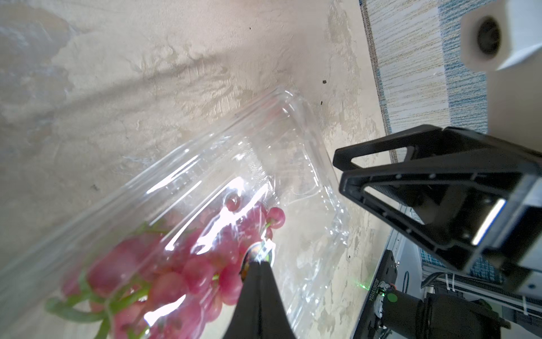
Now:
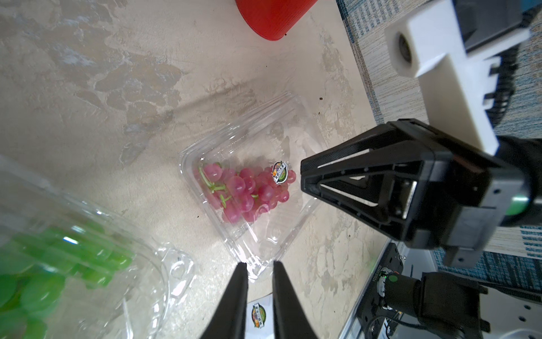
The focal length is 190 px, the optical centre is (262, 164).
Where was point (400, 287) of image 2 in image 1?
[400, 308]
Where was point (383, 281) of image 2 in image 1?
[380, 300]
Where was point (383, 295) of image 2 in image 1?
[380, 316]
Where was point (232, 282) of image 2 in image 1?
on the gripper
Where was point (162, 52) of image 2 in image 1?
out of view
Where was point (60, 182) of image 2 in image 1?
out of view
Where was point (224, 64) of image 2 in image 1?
[172, 19]
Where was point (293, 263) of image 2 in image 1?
hidden
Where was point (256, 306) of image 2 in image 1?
out of view
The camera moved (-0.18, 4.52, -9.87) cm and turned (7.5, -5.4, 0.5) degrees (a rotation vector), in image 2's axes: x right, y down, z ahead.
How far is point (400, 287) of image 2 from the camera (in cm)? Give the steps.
In image 1: (400, 308)
Lens distortion: small, but non-square pixels can throw off triangulation
Estimated depth ≈ 35.9 cm
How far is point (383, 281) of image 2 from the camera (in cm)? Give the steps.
In image 1: (380, 300)
Lens distortion: small, but non-square pixels can throw off triangulation
Estimated depth ≈ 38.1 cm
